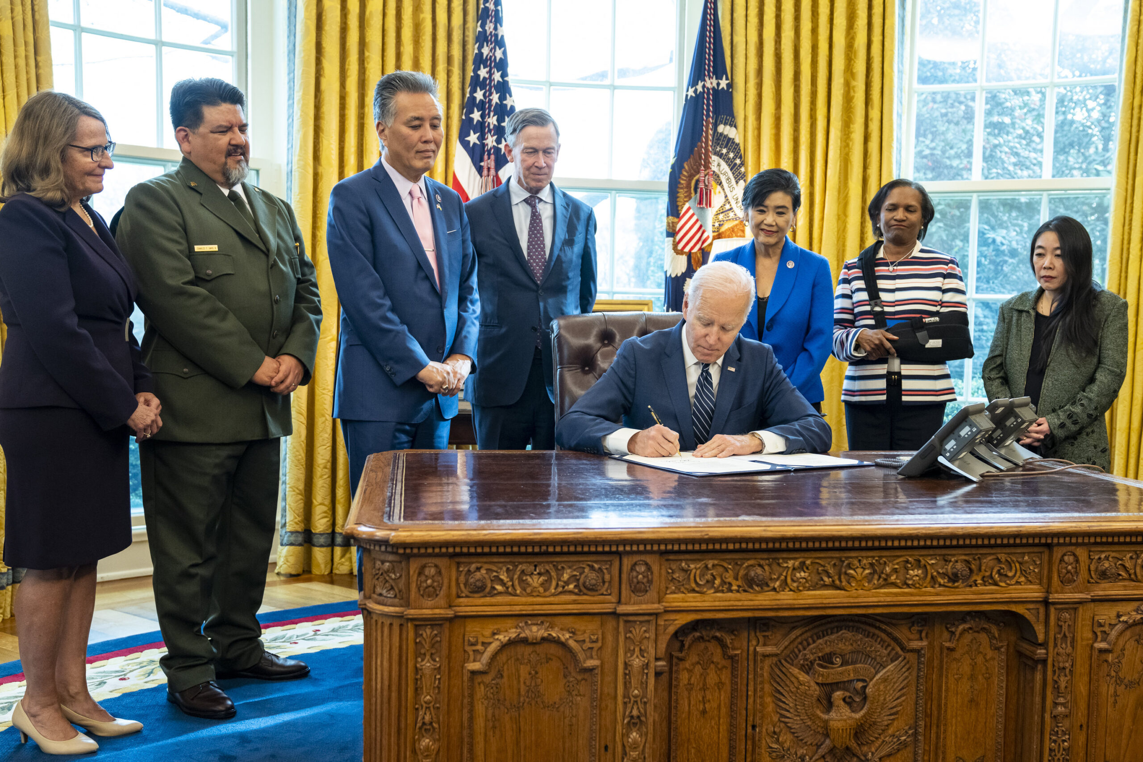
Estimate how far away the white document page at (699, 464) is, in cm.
187.6
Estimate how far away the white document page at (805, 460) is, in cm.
199.8
